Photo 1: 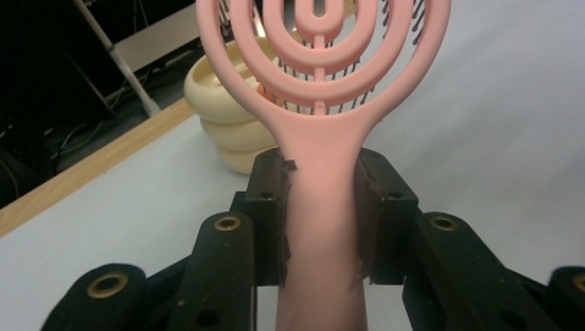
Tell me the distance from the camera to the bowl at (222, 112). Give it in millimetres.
248 millimetres
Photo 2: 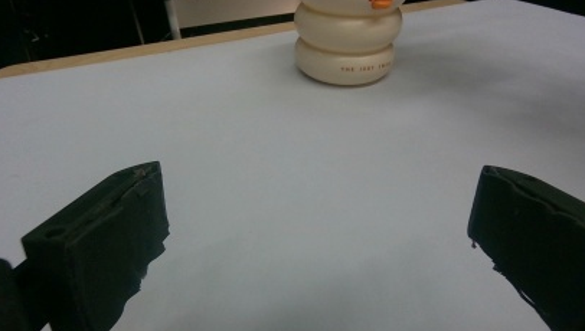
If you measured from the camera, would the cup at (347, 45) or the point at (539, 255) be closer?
the point at (539, 255)
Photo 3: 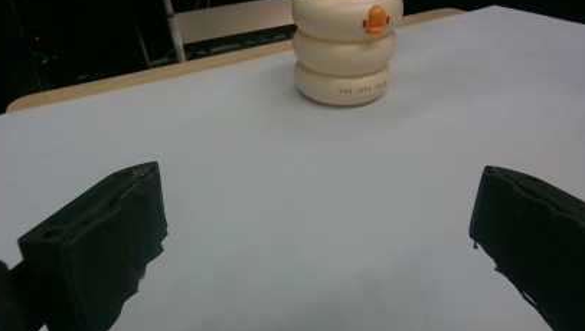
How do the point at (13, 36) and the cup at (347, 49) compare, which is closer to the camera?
the cup at (347, 49)
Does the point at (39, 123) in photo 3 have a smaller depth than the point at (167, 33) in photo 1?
yes
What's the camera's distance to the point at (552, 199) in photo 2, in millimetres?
70 millimetres
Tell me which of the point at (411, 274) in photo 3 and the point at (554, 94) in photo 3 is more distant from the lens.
the point at (554, 94) in photo 3
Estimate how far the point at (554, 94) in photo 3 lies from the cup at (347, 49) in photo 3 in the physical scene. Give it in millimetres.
231 millimetres
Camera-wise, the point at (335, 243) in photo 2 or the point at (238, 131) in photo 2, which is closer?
the point at (335, 243) in photo 2
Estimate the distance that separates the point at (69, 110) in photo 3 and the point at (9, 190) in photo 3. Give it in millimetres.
126 millimetres
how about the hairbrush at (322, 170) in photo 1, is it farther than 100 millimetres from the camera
no
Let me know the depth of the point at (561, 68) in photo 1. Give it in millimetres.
306 millimetres
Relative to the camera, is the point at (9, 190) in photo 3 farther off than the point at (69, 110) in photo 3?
no
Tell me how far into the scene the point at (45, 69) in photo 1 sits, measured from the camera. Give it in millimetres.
1347 millimetres
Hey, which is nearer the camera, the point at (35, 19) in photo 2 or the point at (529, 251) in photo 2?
the point at (529, 251) in photo 2
